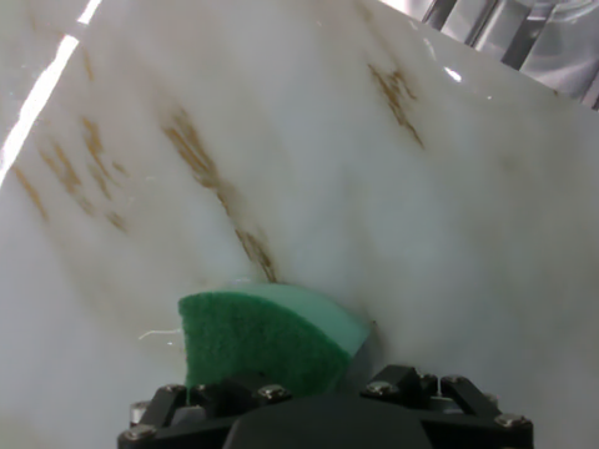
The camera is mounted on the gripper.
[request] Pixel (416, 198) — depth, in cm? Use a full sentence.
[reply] The distance between the lens and pixel (416, 198) is 25.6 cm.
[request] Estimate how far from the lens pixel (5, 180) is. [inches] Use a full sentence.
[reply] Pixel (5, 180) has a depth from the camera of 10.7 in.
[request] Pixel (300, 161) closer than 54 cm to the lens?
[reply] yes
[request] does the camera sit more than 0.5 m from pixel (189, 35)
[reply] no
